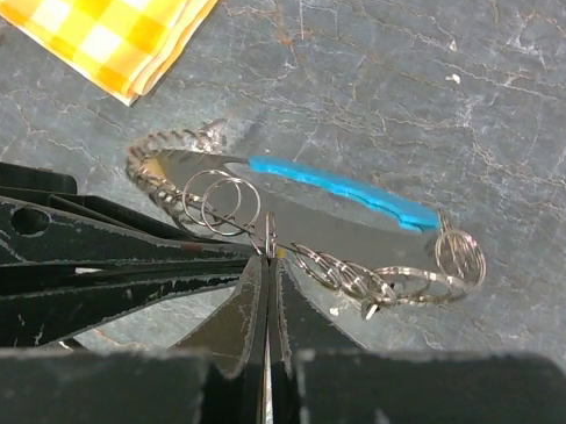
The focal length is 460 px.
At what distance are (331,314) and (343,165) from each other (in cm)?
11.6

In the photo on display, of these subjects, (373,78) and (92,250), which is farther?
(373,78)

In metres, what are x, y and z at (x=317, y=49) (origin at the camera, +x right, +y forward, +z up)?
(0.027, 0.354, 0.128)

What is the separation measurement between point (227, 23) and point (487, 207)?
24.9cm

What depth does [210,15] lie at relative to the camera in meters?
0.358

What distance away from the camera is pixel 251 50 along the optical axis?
35.7 centimetres

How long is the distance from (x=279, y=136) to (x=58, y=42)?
0.639 ft

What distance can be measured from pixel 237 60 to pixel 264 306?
294mm

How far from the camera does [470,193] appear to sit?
0.350 m

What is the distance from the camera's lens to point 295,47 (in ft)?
1.165

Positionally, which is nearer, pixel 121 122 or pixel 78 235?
pixel 78 235

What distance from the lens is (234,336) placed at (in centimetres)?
8.4

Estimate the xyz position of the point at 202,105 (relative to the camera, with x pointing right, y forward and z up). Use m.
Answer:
(-0.064, 0.360, 0.085)

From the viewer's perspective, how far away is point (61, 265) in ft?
0.421

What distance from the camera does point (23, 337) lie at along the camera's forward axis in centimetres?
11.8

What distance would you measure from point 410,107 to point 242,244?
0.241 metres

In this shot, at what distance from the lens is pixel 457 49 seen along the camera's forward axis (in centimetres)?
34.8

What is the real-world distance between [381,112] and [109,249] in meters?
0.269

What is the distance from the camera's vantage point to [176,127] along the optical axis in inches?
14.23

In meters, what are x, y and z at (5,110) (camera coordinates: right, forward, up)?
(-0.231, 0.369, 0.084)
